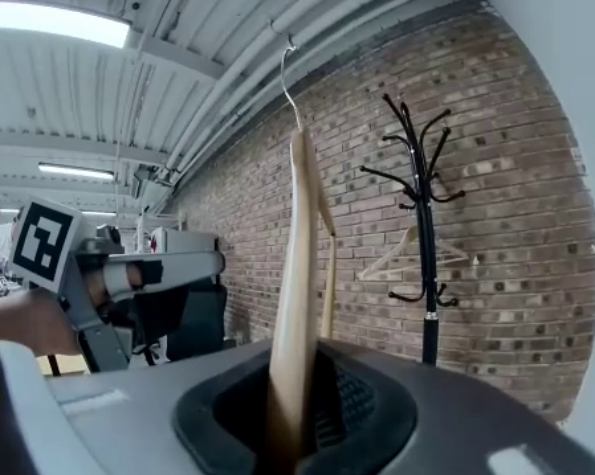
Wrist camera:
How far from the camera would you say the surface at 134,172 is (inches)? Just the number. 111.7
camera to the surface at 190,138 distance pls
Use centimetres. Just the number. 191.3
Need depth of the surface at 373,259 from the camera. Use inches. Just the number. 35.5
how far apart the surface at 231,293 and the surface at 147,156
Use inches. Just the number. 99.5
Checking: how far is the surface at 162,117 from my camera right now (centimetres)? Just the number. 192.4
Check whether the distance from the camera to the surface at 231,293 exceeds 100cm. yes
